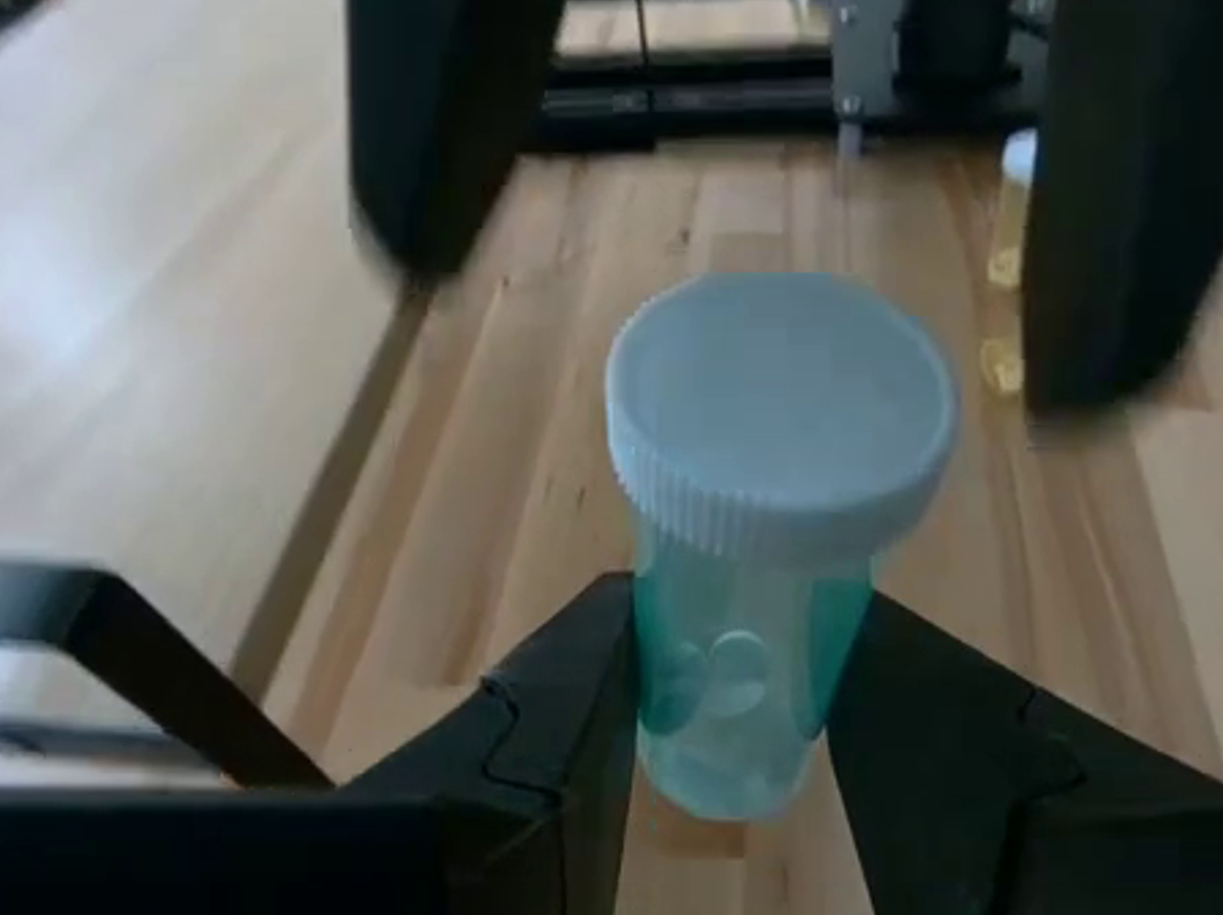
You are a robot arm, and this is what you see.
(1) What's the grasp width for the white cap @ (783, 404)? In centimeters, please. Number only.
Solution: 2.6
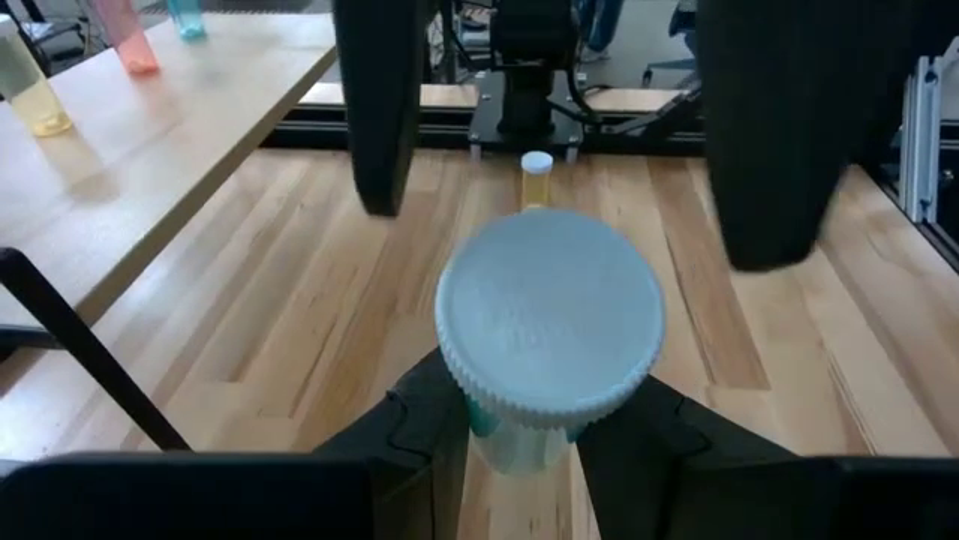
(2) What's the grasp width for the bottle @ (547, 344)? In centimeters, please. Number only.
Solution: 2.9
